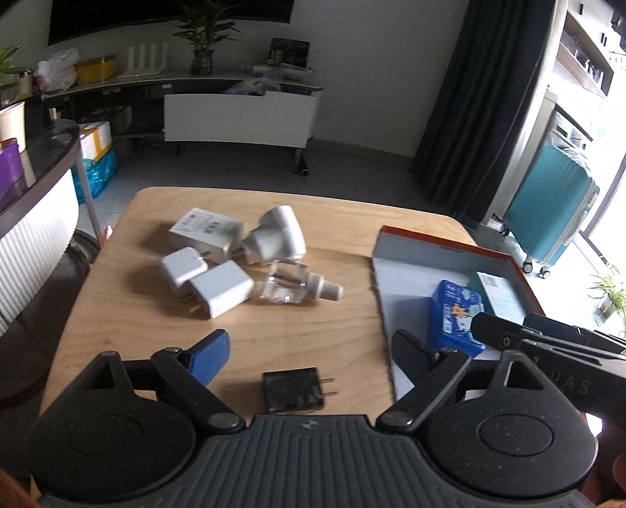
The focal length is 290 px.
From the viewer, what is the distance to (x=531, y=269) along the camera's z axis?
114.1 centimetres

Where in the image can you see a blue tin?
(456, 312)

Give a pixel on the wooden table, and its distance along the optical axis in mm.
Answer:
(344, 312), 294 mm

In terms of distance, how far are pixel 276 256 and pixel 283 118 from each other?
90.9 cm

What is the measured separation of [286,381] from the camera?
0.208 metres

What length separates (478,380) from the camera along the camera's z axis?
3.26 inches

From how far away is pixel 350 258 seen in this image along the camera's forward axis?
359mm

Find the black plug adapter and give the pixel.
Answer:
(294, 390)

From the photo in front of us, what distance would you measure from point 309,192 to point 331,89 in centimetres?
61.3

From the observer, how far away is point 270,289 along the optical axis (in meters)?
0.280

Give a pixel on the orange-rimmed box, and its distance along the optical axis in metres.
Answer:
(450, 244), 0.352 metres

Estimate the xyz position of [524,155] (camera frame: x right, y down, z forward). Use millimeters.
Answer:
(1164, -626, 1211)

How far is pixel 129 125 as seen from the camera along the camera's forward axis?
112.1cm

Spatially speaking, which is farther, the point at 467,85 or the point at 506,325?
the point at 467,85

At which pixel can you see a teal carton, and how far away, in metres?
(500, 293), 0.317 metres

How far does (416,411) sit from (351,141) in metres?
1.651

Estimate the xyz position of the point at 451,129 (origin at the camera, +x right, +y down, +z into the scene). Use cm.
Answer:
(66.6, -66.9, 117.9)

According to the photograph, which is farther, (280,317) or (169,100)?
(169,100)

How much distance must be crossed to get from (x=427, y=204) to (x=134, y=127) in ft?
4.973

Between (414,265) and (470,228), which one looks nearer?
(414,265)

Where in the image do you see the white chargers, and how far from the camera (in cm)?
[207, 281], 25.7 cm

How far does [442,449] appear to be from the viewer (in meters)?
0.048

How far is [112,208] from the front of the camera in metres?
0.907
